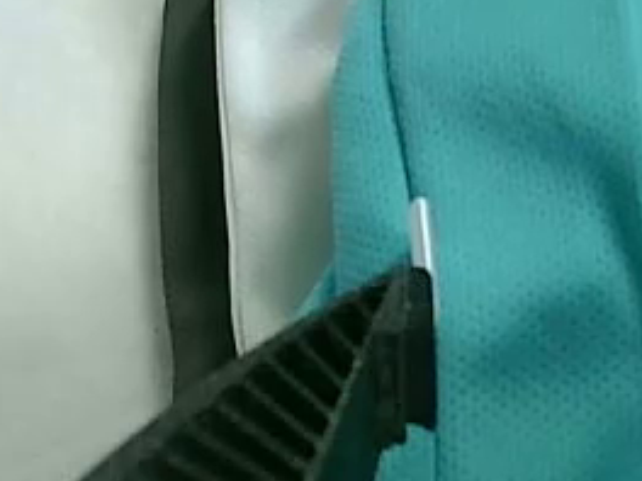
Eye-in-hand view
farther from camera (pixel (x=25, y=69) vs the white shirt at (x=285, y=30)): Pixel (x=25, y=69)
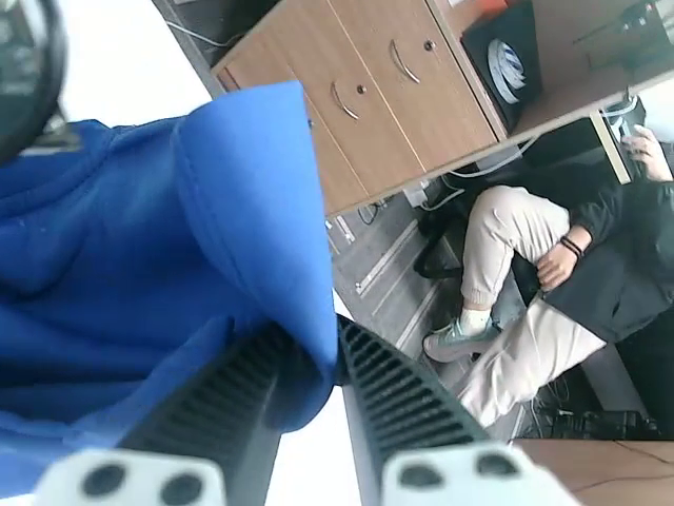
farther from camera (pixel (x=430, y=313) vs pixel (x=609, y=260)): Pixel (x=430, y=313)
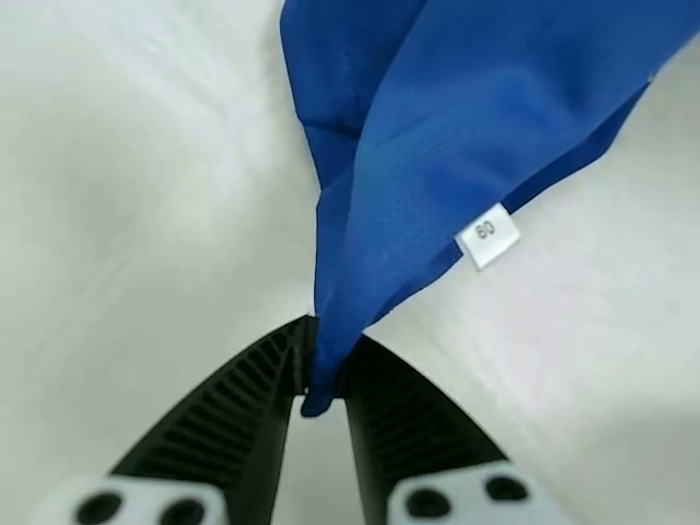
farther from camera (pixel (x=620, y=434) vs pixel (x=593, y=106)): Pixel (x=620, y=434)
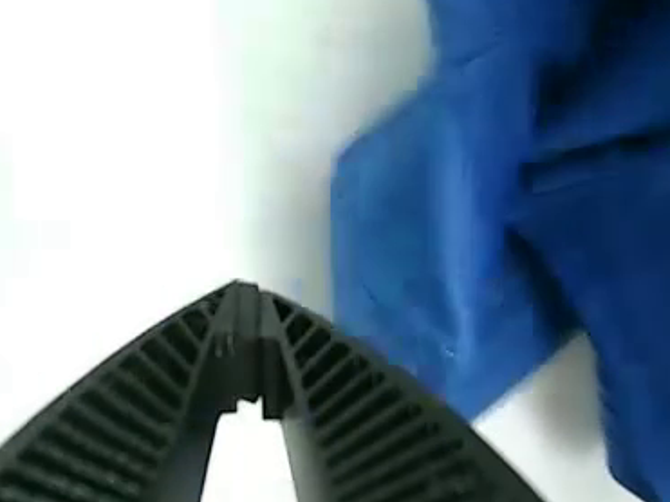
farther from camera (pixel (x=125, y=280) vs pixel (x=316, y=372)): Pixel (x=125, y=280)
